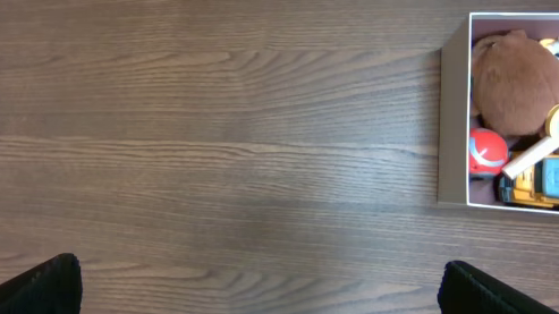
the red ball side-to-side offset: right by 228 mm
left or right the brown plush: right
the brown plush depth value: 356 mm
